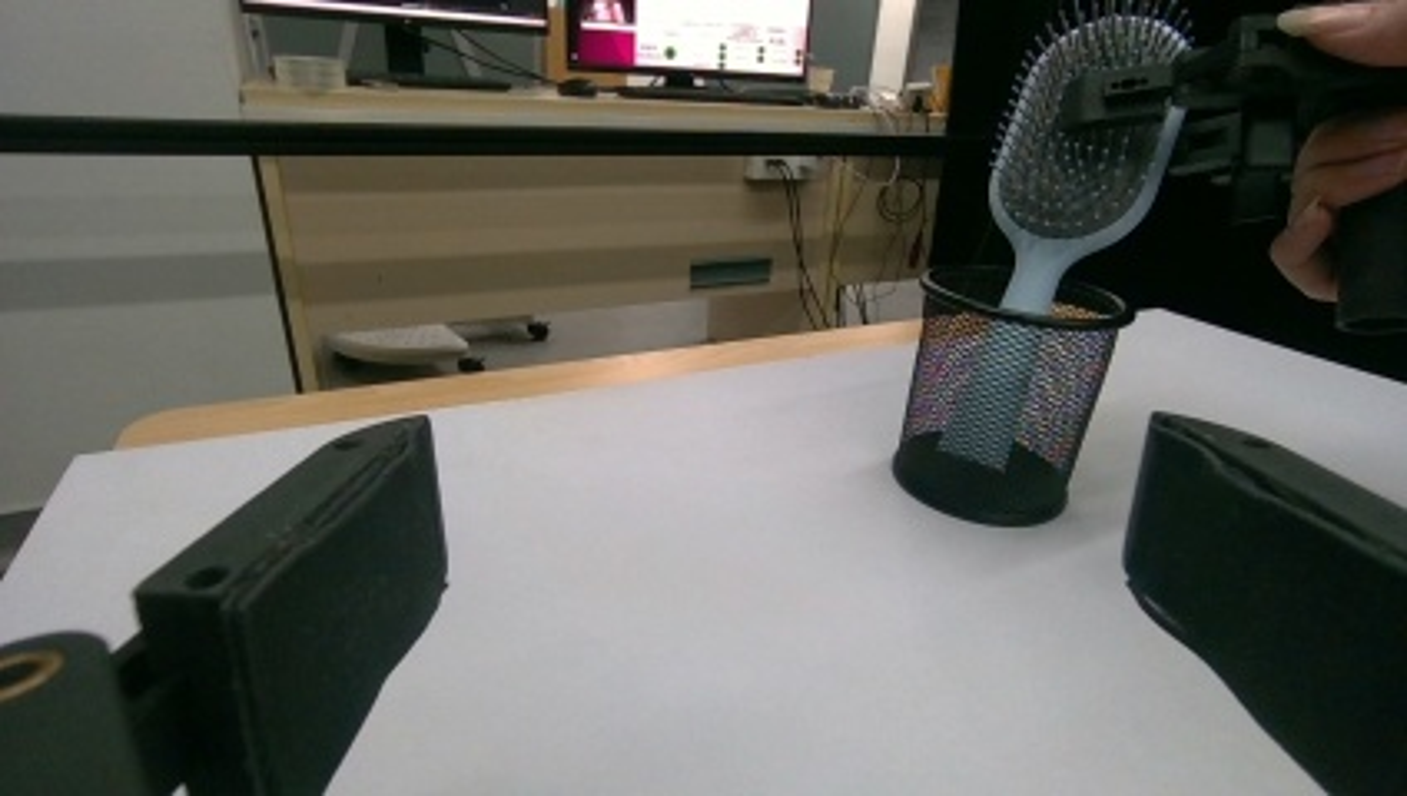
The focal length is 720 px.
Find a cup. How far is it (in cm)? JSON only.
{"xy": [1010, 366], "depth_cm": 29.6}
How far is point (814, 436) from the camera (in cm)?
39.7
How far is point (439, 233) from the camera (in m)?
1.344
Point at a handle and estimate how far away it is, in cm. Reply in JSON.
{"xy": [1368, 240], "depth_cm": 28.0}
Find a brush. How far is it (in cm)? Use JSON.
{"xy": [1076, 177], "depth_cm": 32.4}
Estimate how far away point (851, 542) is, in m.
0.306
